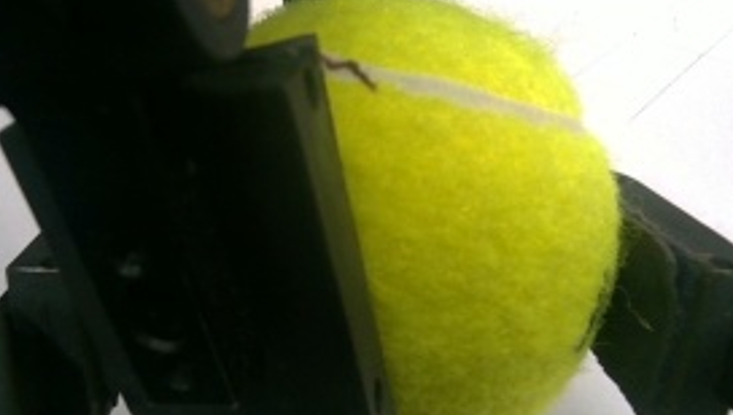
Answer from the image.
> I'd like the distance from the camera to the surface at [650, 251].
7.4 cm.
> Seen from the camera, which is farther off, the surface at [607, 101] or the surface at [49, 152]?
The surface at [607, 101] is deeper.
> Let me know the depth of the surface at [658, 397].
Around 7.1 cm.
> Compare the depth of the surface at [181, 95] and the surface at [596, 394]. Which is farther?
The surface at [596, 394] is further away.
> what is distance of the surface at [720, 340] to the camera
Depth: 6.7 cm.
> need distance the surface at [650, 251] to the surface at [596, 394]
Best guess: 8.5 cm.
